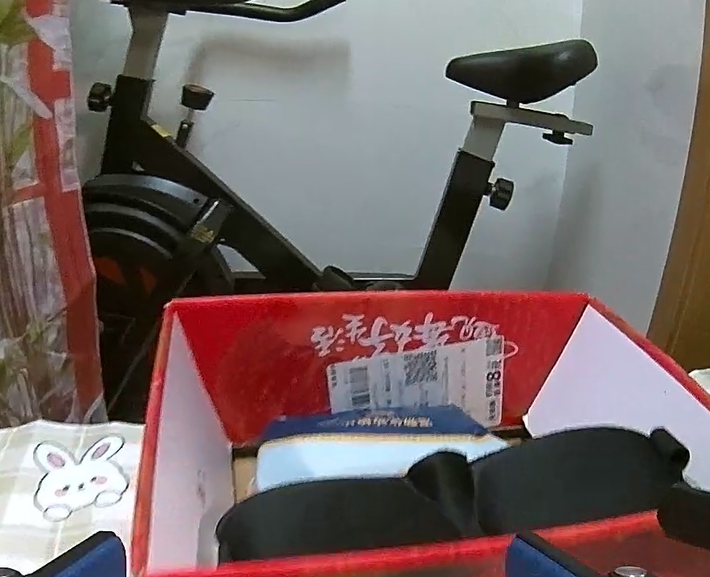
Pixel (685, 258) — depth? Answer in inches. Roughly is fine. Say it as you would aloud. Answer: Twenty-seven inches
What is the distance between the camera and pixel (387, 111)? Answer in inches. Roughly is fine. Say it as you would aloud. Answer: Forty-eight inches
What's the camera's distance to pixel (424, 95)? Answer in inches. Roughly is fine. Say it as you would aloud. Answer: Forty-seven inches
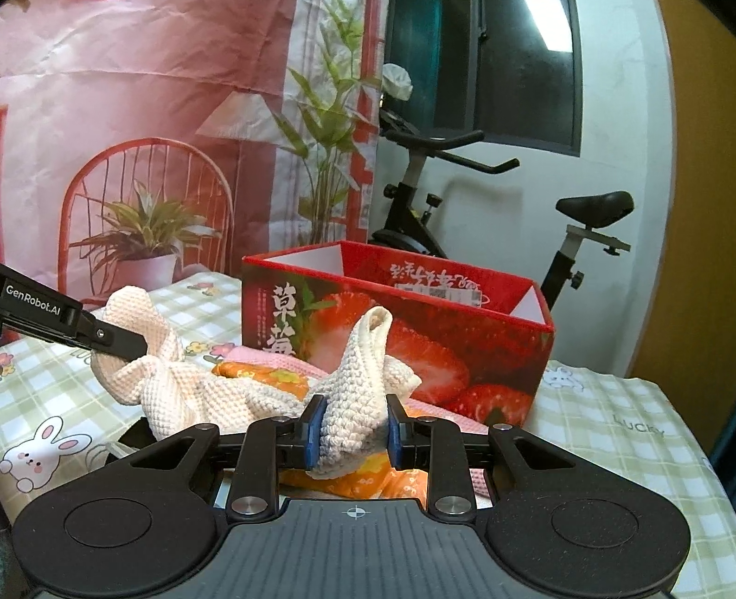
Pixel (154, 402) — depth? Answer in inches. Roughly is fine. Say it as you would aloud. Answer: Six inches
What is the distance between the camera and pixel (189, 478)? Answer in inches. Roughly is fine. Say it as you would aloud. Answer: Two inches
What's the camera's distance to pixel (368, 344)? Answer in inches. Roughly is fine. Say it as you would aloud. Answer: Five inches
